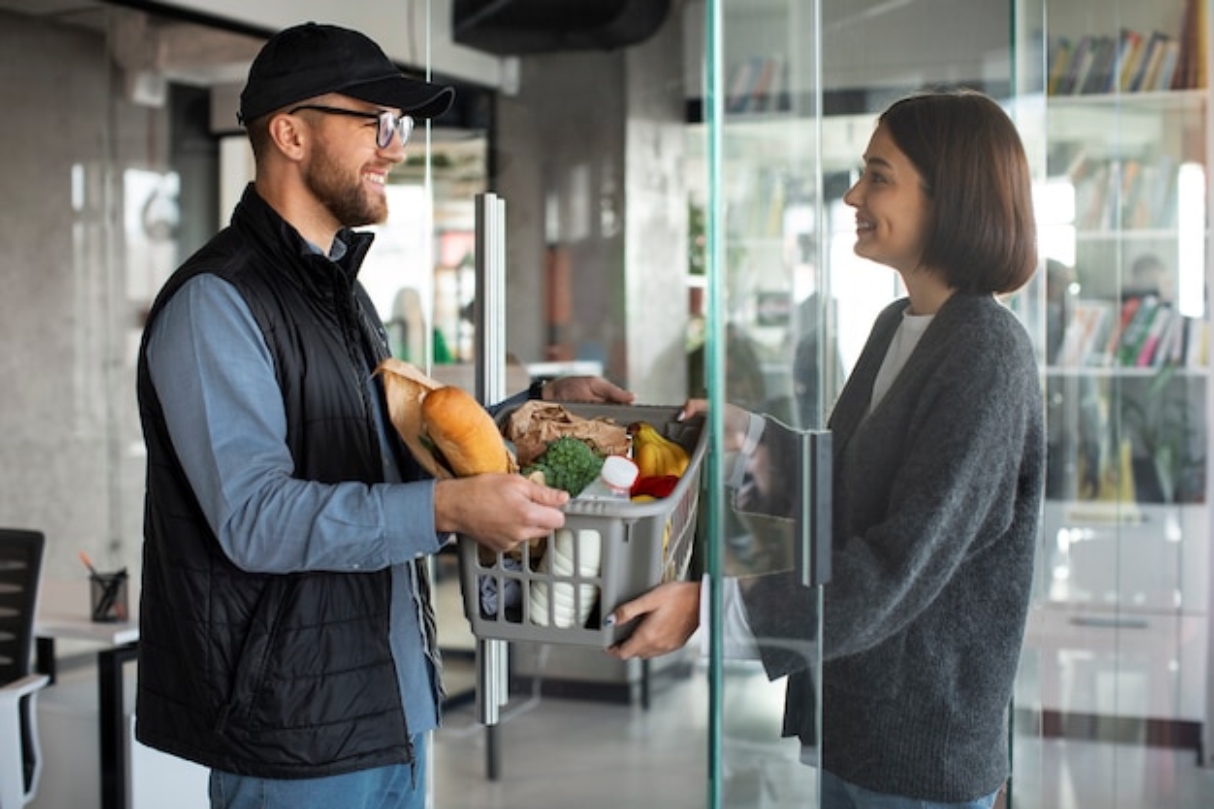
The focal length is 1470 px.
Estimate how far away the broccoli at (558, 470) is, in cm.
153.8
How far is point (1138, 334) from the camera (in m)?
4.875
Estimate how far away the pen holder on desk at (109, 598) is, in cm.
364.6
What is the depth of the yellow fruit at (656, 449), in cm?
164.7
